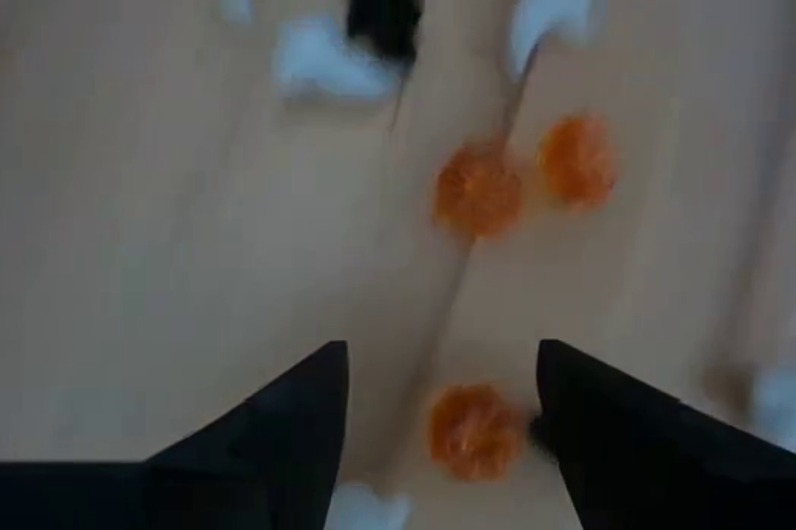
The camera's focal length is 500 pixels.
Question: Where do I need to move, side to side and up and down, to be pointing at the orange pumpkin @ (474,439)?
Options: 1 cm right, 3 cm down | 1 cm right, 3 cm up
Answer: 1 cm right, 3 cm down

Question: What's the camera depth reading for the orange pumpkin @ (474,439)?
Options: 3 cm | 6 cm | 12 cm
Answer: 12 cm

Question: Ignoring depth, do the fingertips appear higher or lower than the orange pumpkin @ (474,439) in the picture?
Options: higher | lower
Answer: higher

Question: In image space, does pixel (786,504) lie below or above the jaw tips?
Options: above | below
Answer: below

